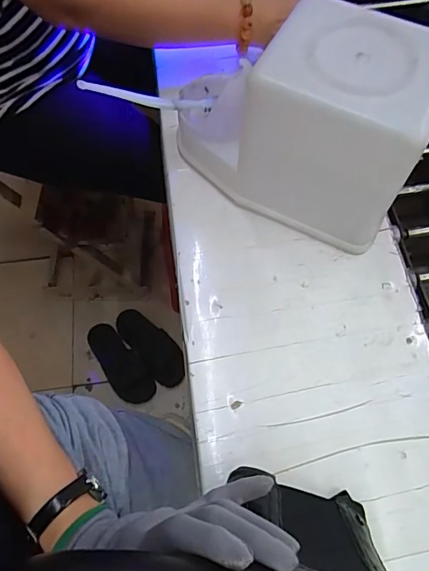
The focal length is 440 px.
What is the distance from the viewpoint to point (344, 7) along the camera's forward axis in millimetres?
371

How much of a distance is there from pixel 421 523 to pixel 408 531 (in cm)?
1.3

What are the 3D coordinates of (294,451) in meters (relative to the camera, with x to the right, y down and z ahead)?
(0.070, 0.144, 0.378)

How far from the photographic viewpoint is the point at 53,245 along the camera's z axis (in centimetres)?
136.5

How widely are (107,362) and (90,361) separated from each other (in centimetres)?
5.5

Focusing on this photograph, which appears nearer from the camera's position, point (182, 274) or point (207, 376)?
point (207, 376)

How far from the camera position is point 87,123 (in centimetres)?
64.3

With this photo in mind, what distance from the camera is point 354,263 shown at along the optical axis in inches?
17.90

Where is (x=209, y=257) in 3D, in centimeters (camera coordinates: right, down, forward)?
(-0.5, -2.9, 45.5)

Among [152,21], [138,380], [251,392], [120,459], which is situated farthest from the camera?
[138,380]

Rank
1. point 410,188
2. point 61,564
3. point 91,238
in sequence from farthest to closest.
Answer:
point 91,238 > point 410,188 > point 61,564

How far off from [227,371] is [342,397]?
0.107m

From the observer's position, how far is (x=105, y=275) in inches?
50.41

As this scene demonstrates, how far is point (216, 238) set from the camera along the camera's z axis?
46.4 centimetres

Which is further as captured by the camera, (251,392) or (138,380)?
(138,380)

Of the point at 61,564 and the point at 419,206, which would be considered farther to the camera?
the point at 419,206

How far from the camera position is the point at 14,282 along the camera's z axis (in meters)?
1.309

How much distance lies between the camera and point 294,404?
0.396m

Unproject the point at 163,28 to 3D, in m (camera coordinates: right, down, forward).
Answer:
(-0.057, -0.290, 0.492)

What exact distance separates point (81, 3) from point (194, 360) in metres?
0.384

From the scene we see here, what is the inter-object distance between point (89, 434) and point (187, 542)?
0.255 meters

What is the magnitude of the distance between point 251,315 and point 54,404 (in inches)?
9.27

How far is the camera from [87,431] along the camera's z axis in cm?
44.5
